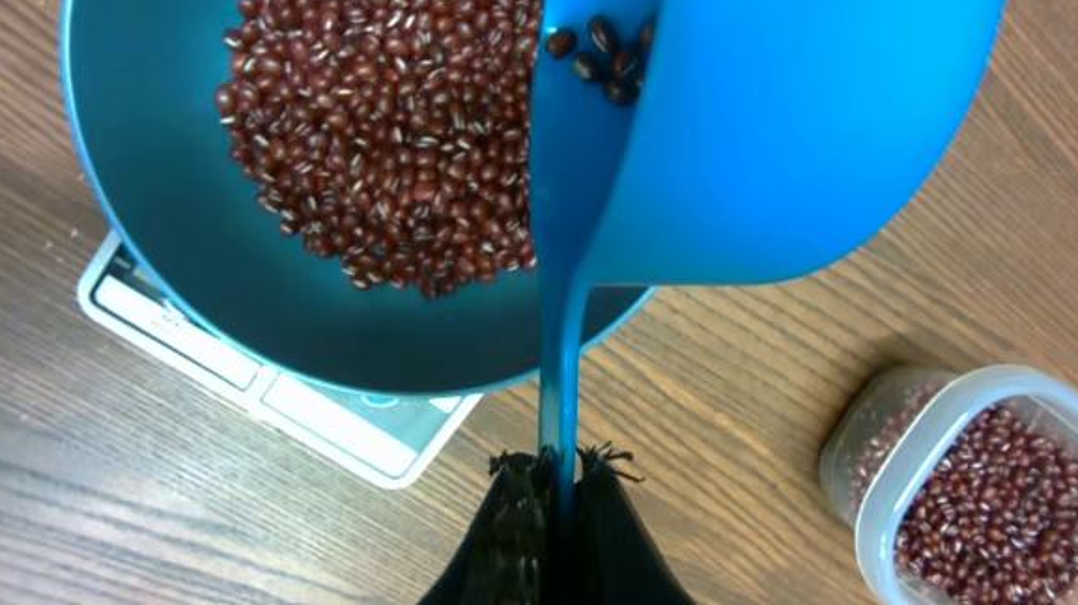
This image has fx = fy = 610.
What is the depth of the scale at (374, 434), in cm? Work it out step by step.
Actual size ≈ 15.3 cm
Edge pixels: (79, 285), (441, 446)
Size in pixels = √((441 − 79)² + (446 − 285)²) = 396 px
Distance = focal length × actual size / size in pixels = 610 × 15.3 / 396 = 23.6 cm
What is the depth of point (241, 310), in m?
0.17
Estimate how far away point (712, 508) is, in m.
0.31
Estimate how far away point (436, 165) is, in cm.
20.5
